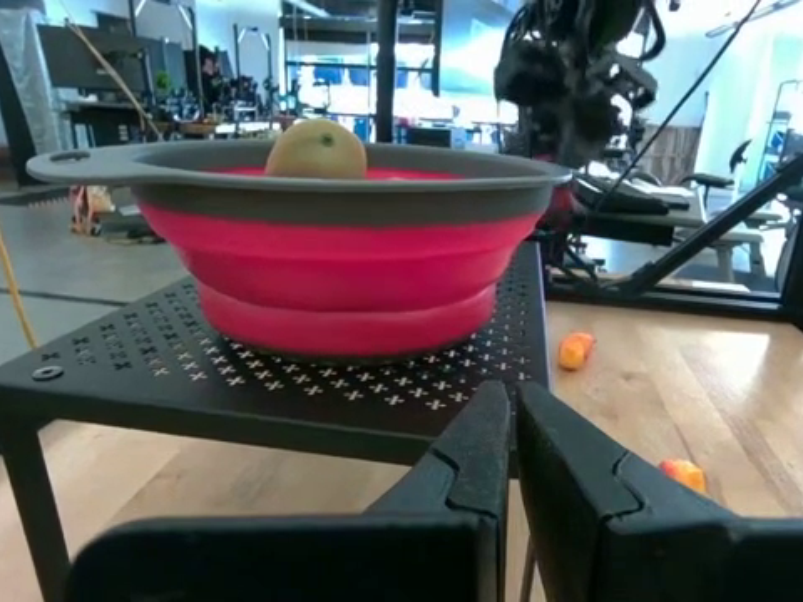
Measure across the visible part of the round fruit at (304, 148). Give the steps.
True size ≈ 4.5 cm
Endpoints: (273, 148), (363, 148)
Size in the image = 363 - 273 = 90 px
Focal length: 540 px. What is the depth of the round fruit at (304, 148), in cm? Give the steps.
Depth = focal length × true size / size in the image = 540 × 4.5 / 90 = 27.0 cm
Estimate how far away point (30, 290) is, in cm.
332.7
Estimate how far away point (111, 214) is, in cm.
481.6
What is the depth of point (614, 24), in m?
0.492
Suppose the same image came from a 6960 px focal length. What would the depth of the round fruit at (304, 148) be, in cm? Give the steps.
Depth = focal length × true size / size in the image = 6960 × 4.5 / 90 = 348.0 cm
